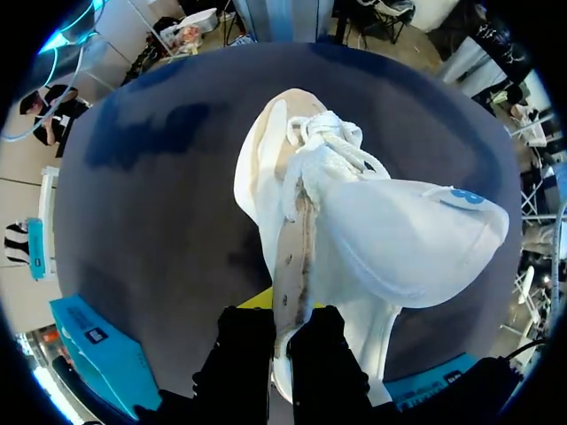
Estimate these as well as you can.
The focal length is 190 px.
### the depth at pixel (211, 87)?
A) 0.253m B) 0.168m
A) 0.253m

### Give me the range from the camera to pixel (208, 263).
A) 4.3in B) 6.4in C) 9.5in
C) 9.5in

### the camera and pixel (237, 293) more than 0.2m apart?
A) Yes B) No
A) Yes

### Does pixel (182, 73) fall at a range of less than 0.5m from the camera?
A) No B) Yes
B) Yes

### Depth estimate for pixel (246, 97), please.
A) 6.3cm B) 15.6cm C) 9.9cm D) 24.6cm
D) 24.6cm

